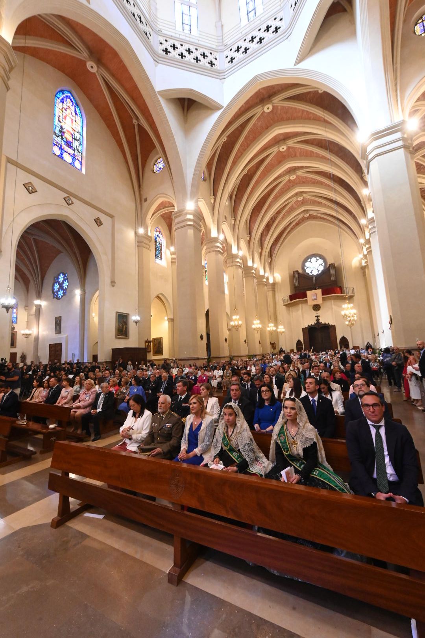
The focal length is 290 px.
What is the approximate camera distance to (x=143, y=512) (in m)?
2.12

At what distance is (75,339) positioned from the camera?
15.2 metres

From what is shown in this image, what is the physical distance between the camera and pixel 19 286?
1919cm

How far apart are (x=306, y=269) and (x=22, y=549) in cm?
2640

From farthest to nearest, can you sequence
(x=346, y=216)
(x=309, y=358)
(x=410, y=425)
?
(x=346, y=216) → (x=309, y=358) → (x=410, y=425)

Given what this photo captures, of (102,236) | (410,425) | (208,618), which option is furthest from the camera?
(102,236)

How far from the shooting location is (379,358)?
10750 millimetres

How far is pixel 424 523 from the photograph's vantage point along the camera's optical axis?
128 centimetres

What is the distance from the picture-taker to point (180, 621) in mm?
1525

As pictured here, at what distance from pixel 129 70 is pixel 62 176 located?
4381 millimetres

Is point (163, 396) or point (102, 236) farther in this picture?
point (102, 236)

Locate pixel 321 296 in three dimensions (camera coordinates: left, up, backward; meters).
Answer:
(-8.82, 1.80, -23.59)

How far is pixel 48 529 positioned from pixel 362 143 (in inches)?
426

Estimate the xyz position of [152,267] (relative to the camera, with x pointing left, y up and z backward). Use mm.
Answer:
(3442, 2942, -16859)

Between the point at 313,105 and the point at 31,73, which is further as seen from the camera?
the point at 313,105

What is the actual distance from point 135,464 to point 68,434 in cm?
326

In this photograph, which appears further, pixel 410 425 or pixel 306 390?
pixel 410 425

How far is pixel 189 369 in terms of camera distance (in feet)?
30.8

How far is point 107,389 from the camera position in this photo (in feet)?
16.5

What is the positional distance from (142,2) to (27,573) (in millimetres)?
15697

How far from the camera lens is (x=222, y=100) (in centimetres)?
1166

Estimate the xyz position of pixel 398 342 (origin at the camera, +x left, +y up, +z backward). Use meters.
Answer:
(-4.68, -0.60, -7.35)

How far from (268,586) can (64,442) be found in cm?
197
